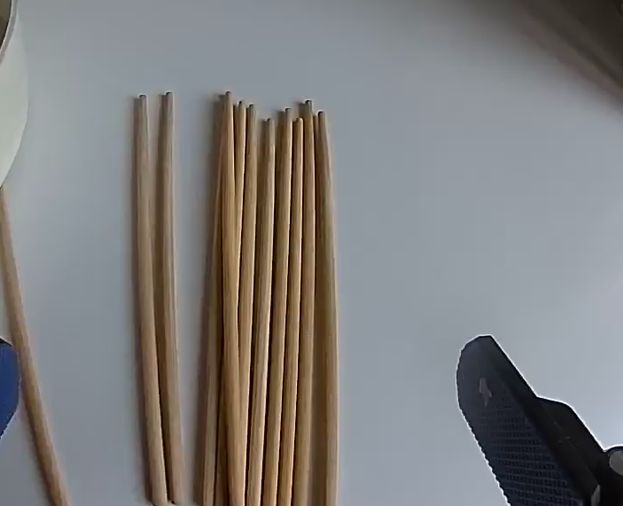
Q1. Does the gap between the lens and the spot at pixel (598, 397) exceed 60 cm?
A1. No

